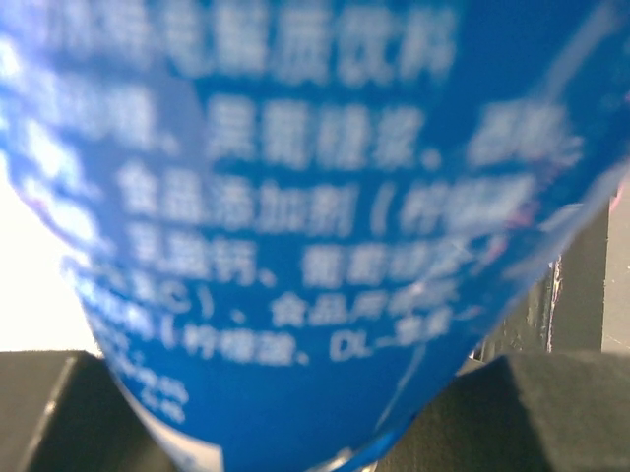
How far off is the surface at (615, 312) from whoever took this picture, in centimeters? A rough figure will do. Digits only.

37

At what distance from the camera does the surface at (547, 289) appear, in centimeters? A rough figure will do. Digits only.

36

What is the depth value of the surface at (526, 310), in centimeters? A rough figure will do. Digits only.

35

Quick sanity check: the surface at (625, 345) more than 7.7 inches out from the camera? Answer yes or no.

yes

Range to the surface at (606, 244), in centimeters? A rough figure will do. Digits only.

39

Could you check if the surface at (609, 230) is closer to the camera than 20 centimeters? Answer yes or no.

no

